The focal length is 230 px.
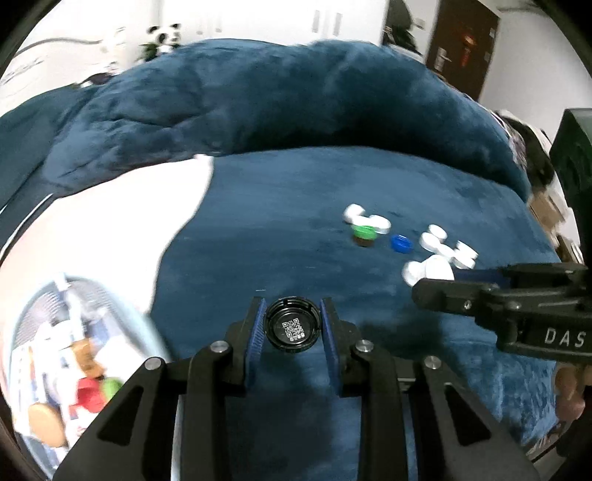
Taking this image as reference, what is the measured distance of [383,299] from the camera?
9.35 inches

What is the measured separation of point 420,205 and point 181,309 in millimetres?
414

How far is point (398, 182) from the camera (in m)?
0.41

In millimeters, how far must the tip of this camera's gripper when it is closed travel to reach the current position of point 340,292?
124

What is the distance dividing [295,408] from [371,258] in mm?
196

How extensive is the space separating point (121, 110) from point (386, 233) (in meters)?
0.61

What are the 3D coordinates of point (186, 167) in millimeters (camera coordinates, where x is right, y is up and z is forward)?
(-218, 156, 403)

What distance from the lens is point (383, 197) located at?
0.38 m

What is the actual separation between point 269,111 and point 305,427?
489 millimetres

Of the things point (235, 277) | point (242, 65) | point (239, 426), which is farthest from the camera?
point (242, 65)

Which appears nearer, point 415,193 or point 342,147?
point 415,193

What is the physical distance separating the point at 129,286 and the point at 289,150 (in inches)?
15.48

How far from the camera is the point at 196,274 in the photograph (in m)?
0.24

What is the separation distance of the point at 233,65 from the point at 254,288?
1.399 feet

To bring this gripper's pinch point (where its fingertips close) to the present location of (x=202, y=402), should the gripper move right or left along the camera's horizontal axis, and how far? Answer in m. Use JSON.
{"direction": "left", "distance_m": 0.027}

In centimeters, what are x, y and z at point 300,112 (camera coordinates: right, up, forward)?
(1.2, 26.7, 40.1)

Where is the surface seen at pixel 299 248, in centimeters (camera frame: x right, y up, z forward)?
(0.5, -0.4, 28.1)

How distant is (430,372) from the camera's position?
0.06 metres

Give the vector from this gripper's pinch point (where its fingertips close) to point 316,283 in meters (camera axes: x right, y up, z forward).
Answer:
(0.024, -0.007, 0.118)

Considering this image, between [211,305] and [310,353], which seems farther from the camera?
[211,305]

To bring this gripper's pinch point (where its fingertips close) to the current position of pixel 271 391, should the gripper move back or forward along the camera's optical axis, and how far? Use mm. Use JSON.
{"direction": "forward", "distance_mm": 40}

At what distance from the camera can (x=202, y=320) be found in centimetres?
20.8

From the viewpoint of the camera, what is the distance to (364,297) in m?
0.24

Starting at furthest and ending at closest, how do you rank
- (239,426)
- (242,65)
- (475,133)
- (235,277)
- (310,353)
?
(475,133) → (242,65) → (235,277) → (310,353) → (239,426)

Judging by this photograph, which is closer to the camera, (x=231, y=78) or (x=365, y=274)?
(x=365, y=274)

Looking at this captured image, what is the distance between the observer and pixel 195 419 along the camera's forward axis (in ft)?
0.15

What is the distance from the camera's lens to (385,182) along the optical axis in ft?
1.35
